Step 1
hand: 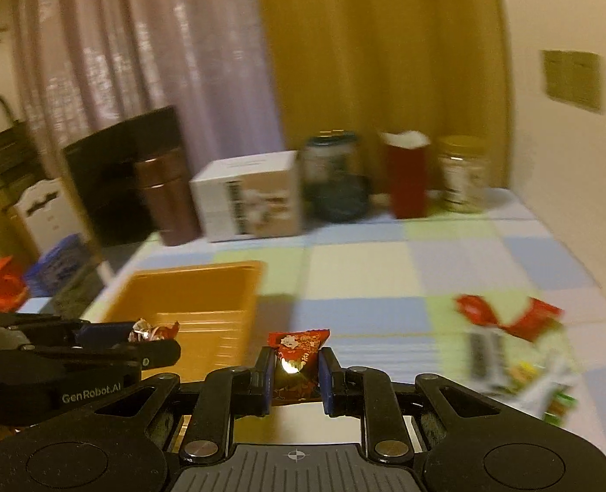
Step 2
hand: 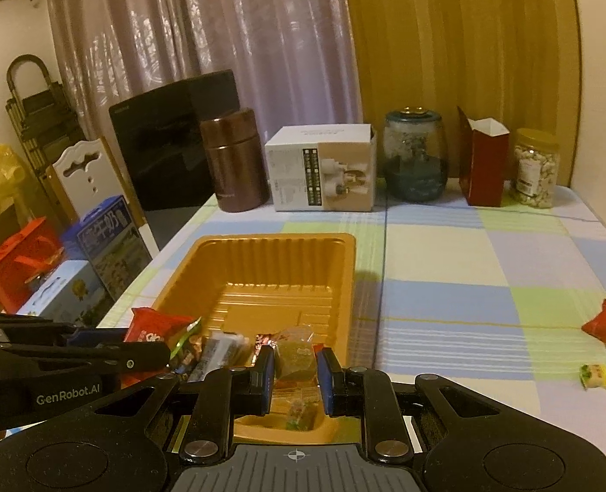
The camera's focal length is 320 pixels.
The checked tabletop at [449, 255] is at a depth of 43.6 cm.
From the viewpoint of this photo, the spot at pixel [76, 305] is 68.4 cm away.
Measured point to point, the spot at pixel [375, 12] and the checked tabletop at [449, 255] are 47.4 cm apart.
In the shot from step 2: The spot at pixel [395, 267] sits 43.1 cm from the camera.
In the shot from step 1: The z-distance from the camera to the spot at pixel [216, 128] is 151.0 cm.
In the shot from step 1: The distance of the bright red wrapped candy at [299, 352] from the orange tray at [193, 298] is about 34.8 cm.
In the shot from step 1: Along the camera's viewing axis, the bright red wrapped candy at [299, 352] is 13.4 cm out.
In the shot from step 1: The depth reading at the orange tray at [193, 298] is 44.3 cm.
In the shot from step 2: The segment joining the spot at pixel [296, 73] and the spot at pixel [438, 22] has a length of 100.4 cm.
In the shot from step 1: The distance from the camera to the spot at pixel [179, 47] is 130.9 cm.
